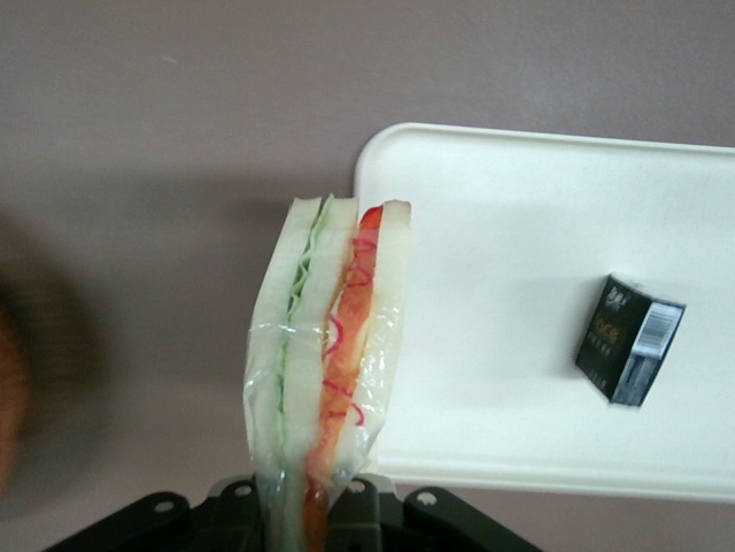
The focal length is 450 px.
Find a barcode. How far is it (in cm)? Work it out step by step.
Location: (658, 329)
Edge pixels: (644, 355), (669, 305)
Apparent size = sqrt((669 - 644)^2 + (355 - 305)^2) = 56 px
Physical size ≈ 3.3 cm
Depth = focal length * physical size / apparent size = 450 * 3.3 / 56 = 26.5 cm
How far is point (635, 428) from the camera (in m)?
0.344
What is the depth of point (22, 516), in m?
0.373
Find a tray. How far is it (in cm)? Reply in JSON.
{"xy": [516, 206], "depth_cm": 29.8}
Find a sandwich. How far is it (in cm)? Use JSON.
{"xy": [327, 358], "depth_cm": 12.4}
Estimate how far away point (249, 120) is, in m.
0.288
